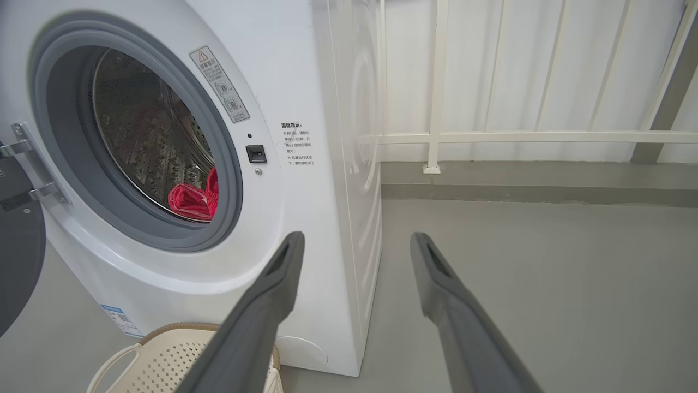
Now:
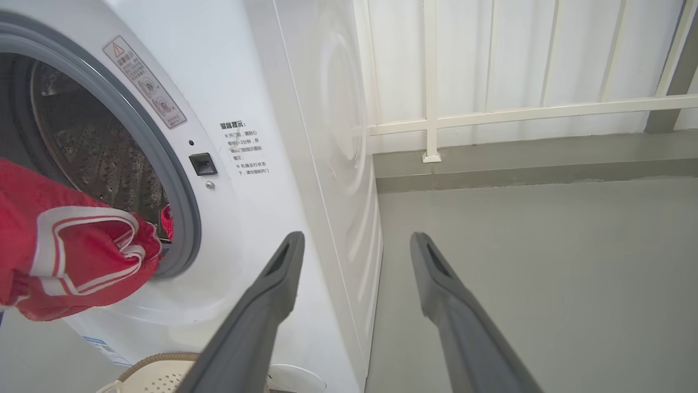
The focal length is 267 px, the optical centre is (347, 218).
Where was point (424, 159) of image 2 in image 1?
[425, 170]
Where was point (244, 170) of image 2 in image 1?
[293, 161]
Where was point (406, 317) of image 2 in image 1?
[400, 310]
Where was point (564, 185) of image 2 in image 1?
[552, 204]
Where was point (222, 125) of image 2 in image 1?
[283, 125]
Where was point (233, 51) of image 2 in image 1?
[302, 70]
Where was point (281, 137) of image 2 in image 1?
[327, 137]
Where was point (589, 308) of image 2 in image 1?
[564, 313]
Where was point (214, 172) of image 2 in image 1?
[264, 161]
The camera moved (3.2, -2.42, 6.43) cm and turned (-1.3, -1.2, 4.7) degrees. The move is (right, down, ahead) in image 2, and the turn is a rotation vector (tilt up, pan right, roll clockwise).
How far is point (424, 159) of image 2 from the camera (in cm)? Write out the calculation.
Match in image 1: (425, 170)
Lens distortion: small
With the camera's turn undone = (425, 170) rotated by (1.3, 1.2, -4.7) degrees = (427, 157)
Disparity in x = 427 - 424 = 3 px, too small to triangulate
Estimated depth ≈ 118.8 cm
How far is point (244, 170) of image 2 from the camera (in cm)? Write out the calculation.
Match in image 1: (293, 161)
Lens distortion: small
With the camera's turn undone = (293, 161) rotated by (1.3, 1.2, -4.7) degrees = (294, 159)
Disparity in x = 294 - 244 = 50 px
Pixels from centre = 294 - 347 = -53 px
Depth = (focal length · move right - pixels from centre · move ahead) / disparity = (267 · 3.2 - (-53) · 6.43) / 50 = (854.4 - (-340.79)) / 50 = 1195.19 / 50 = 23.9 cm
